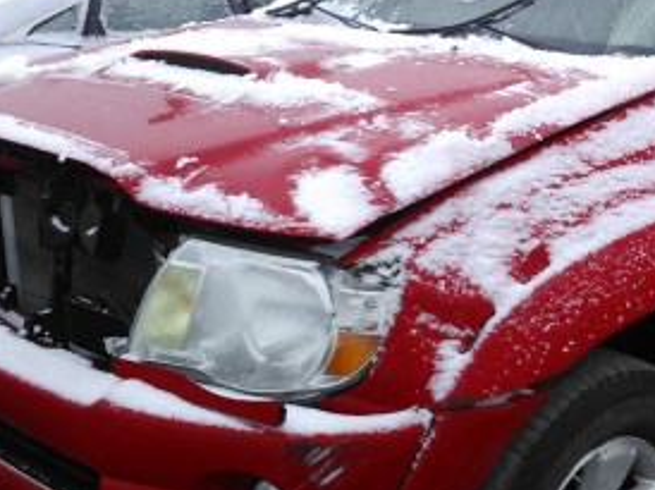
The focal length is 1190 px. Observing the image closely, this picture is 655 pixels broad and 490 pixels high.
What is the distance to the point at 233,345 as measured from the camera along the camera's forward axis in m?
2.09

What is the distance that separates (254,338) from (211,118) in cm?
54

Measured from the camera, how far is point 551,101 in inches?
93.4

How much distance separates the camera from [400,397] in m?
2.00

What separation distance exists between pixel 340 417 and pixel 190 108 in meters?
0.81

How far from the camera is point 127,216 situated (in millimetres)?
2362

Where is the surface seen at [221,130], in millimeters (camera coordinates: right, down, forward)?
(-205, -221, 2345)

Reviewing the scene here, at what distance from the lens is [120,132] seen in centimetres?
237

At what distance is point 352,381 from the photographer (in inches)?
79.5

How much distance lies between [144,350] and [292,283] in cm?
31

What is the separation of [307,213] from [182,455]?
0.46m

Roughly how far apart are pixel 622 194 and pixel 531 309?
1.23 feet

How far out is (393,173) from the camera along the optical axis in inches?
82.7

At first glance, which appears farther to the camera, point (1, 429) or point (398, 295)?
point (1, 429)

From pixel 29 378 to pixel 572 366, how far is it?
3.37 feet

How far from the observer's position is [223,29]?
3329 mm

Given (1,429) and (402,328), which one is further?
(1,429)

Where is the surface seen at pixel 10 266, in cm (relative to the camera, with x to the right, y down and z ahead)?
(-71, 5, 272)

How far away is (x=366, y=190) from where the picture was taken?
206cm

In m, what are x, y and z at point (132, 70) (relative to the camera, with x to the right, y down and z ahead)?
(-0.45, -0.40, 2.83)
